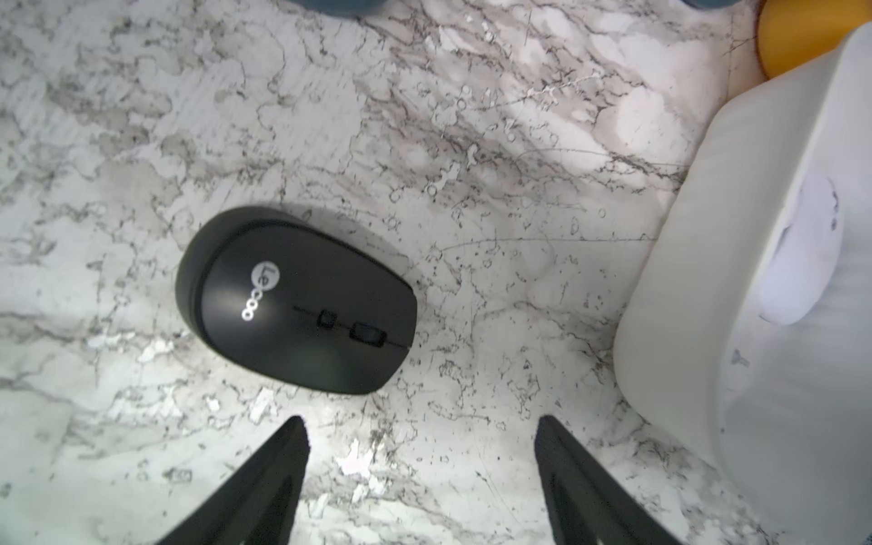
Input: Suppose the planner flips the frame vertically. Which side, left or right, holds the black mouse?
Output: left
Input: In a horizontally flipped, selfie-style version of this photo, is the white round-cornered plastic bin at x=758, y=388 on the left or right?
Output: left
Input: Which half of the photo, left or right, would you crop off to get rid of the black mouse?
Output: left
